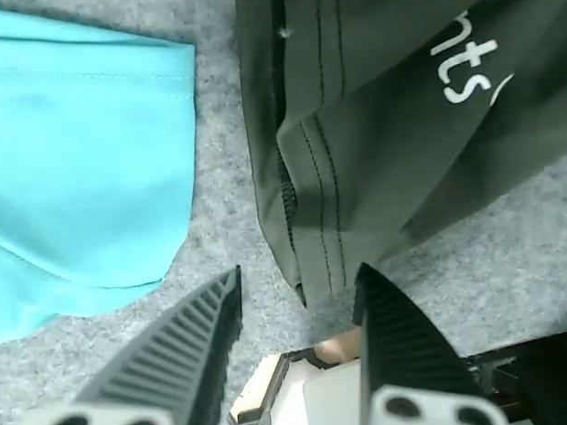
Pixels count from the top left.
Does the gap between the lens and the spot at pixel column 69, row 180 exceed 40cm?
Nope
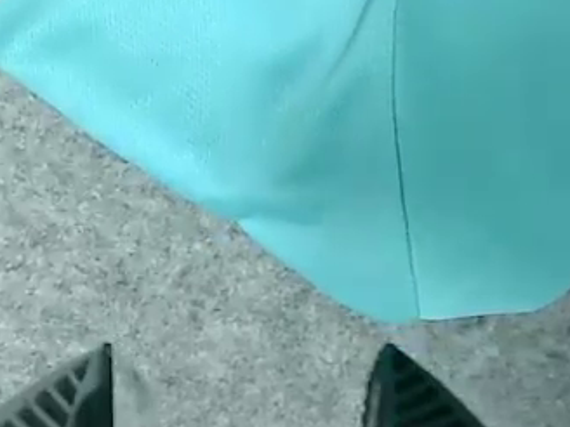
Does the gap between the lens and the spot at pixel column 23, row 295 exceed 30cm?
Nope
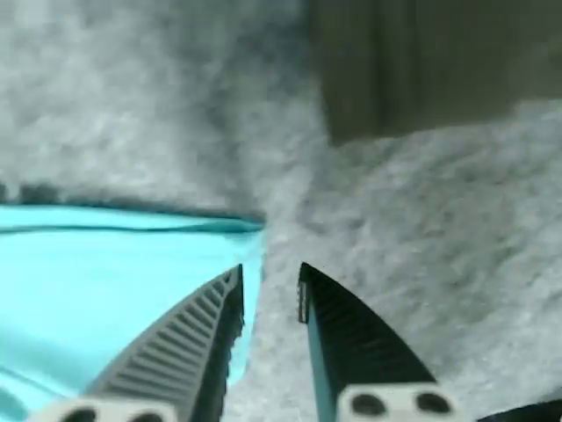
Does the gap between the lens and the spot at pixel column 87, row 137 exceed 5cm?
Yep
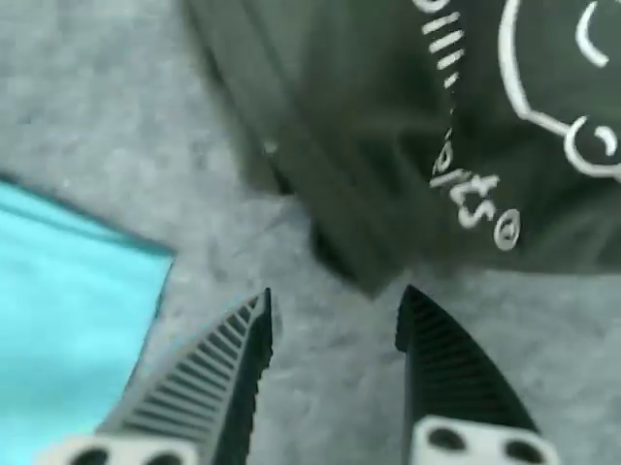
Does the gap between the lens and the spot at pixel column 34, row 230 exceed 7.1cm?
Yep
